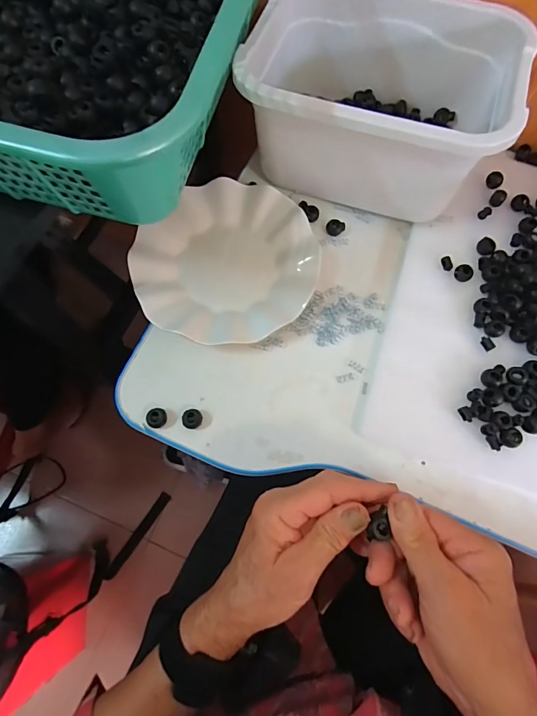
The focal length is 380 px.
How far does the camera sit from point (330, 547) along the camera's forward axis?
0.247 m

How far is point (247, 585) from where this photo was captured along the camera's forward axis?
0.800 feet

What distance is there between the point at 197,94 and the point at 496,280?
33.5 centimetres

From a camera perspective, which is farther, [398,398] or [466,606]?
[398,398]

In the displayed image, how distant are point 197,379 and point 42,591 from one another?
628mm

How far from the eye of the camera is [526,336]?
370 millimetres

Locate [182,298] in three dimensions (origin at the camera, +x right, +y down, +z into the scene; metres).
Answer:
(-0.085, -0.059, 0.383)

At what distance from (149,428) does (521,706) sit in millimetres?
303

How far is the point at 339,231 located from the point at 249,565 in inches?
13.16

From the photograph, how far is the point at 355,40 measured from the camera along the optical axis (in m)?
0.424

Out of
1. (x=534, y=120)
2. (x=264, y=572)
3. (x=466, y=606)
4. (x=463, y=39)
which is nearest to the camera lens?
(x=466, y=606)

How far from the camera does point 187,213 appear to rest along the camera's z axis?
408 mm

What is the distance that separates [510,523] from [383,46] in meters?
0.499

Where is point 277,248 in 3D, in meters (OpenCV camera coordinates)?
(0.010, -0.115, 0.404)

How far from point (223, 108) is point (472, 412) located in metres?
0.485

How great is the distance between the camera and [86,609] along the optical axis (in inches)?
32.93

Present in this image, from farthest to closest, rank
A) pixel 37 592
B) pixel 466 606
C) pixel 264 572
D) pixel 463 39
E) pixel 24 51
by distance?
pixel 37 592 → pixel 463 39 → pixel 24 51 → pixel 264 572 → pixel 466 606

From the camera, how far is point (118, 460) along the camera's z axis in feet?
3.114

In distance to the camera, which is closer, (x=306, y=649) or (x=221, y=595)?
(x=221, y=595)

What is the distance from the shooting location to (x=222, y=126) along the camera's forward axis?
53.0cm

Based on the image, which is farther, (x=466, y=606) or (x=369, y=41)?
(x=369, y=41)

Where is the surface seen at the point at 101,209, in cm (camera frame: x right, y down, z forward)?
(-12.3, -10.9, 28.3)

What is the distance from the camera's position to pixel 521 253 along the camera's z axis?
0.405 metres
